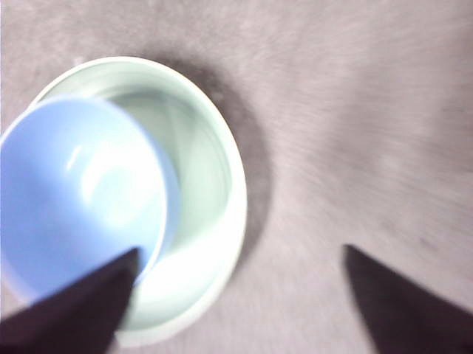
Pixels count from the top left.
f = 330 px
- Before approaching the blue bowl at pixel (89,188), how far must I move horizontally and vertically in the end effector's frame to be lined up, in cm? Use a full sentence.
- In the tool frame, pointing the fingers straight at the blue bowl at pixel (89,188) calls for a shift of 11.2 centimeters to the left and 2.4 centimeters down.
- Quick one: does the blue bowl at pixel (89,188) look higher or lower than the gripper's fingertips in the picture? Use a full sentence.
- In the picture, the blue bowl at pixel (89,188) appears higher than the gripper's fingertips.
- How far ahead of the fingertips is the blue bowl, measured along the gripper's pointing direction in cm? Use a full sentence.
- The fingertips would come level with the blue bowl after a forward move of 11.9 centimeters.
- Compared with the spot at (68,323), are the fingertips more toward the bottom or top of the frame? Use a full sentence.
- The fingertips are nearer the top of the frame than the spot at (68,323).
